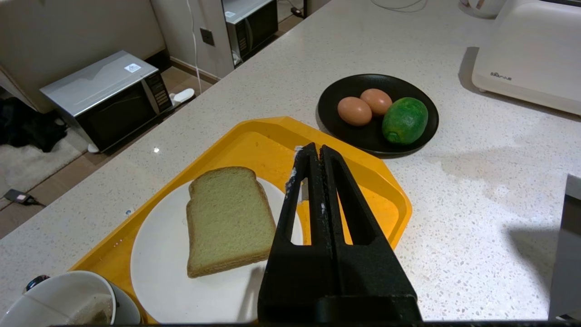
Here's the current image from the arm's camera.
How wide does the hand have to open to take the egg at (354, 109)? Measure in centimetres. A rough figure will do. Leave out the unit. Answer: 6
To grasp the bread, what opening width is needed? Measure in centimetres. A rough figure will do. Leave out the unit. Answer: 10
I'd like the distance from the camera to the white plate. Measure in centimetres. A rough figure will do. Leave out the unit. Answer: 33
